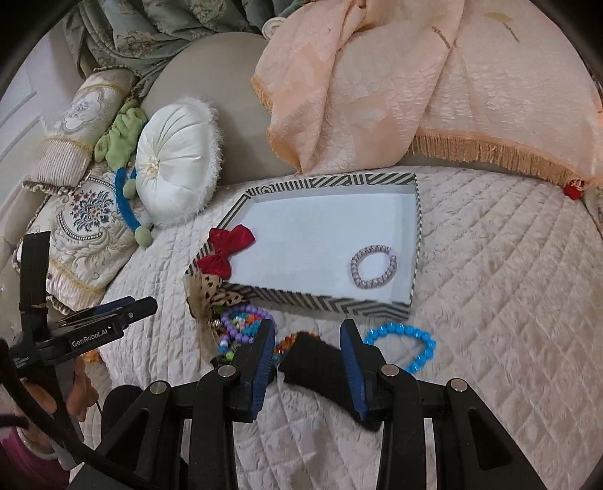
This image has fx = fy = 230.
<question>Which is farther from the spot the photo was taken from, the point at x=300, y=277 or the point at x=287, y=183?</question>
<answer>the point at x=287, y=183</answer>
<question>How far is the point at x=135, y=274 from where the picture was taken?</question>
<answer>~511 millimetres</answer>
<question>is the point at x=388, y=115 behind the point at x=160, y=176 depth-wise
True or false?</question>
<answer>false</answer>
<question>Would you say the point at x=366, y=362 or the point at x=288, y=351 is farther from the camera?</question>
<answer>the point at x=288, y=351</answer>
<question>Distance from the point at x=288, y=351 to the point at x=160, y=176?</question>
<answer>~589 millimetres</answer>
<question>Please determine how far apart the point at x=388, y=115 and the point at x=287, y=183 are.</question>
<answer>~225 millimetres</answer>
